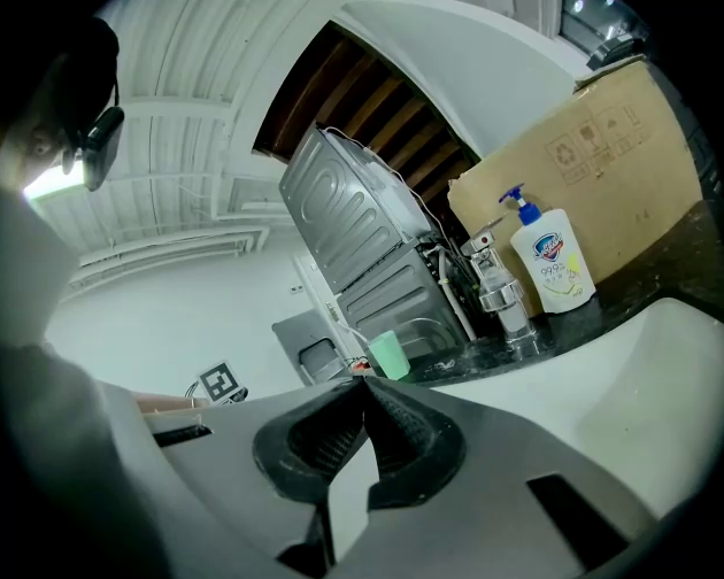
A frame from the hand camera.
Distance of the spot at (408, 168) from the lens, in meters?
1.686 meters
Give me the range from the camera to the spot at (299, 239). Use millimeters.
2934 millimeters
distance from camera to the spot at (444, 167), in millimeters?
1620 millimeters
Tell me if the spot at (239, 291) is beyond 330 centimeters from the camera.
no
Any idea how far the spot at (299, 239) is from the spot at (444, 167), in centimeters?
247.6 centimeters
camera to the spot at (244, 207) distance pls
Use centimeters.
156.8 centimeters
